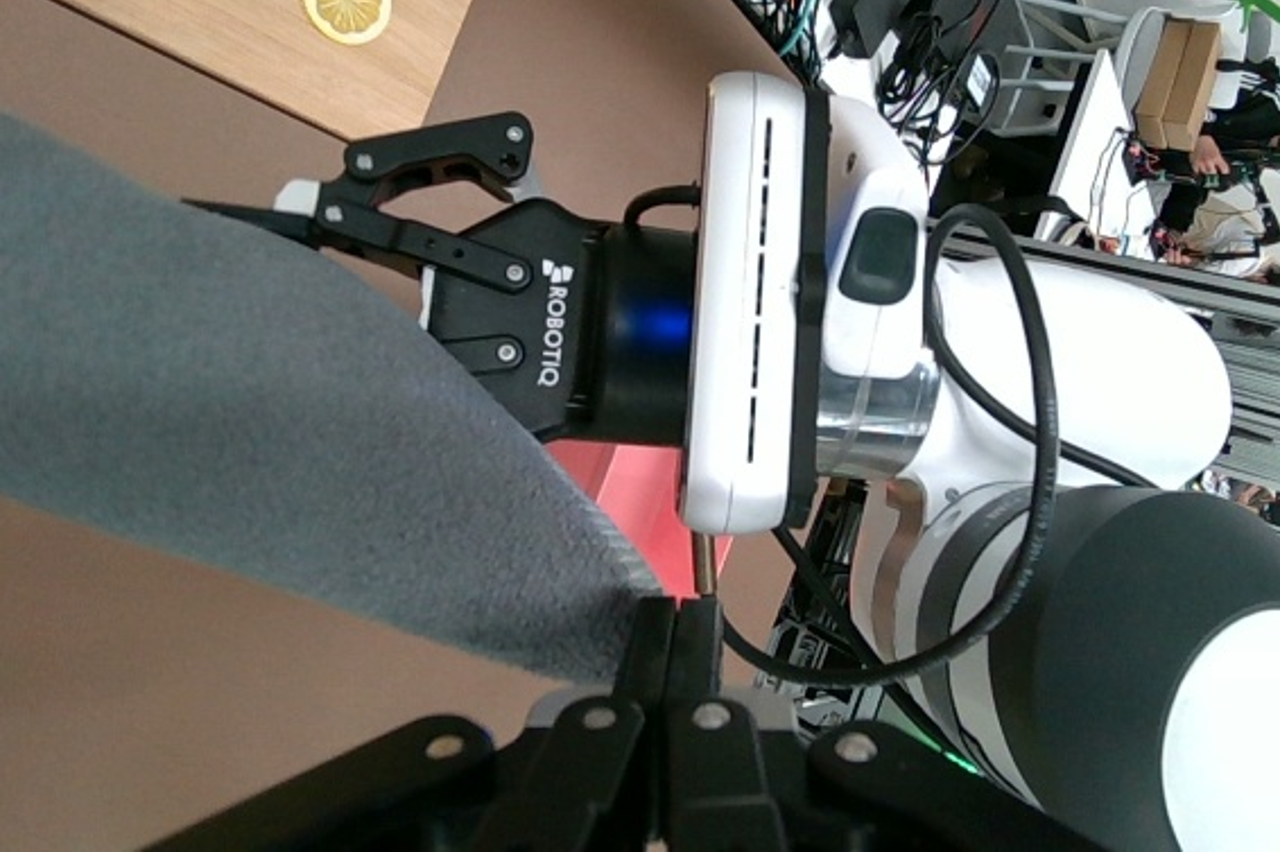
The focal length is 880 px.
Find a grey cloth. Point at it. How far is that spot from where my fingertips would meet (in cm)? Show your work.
Where the fingertips would meet: pixel (675, 650), depth ≈ 16.4 cm
Grey cloth: pixel (218, 401), depth ≈ 16.8 cm
Ahead = object depth - fingertip depth = 16.8 - 16.4 = 0.4 cm
Right of the fingertips ≈ -8.9 cm
Down from the fingertips ≈ -4.6 cm
Straight-line distance = sqrt(ahead^2 + right^2 + down^2) = sqrt(0.4^2 + (-8.9)^2 + (-4.6)^2) = 10.0 cm
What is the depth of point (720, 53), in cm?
89.5
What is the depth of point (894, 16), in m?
1.130
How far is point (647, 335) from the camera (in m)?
0.275
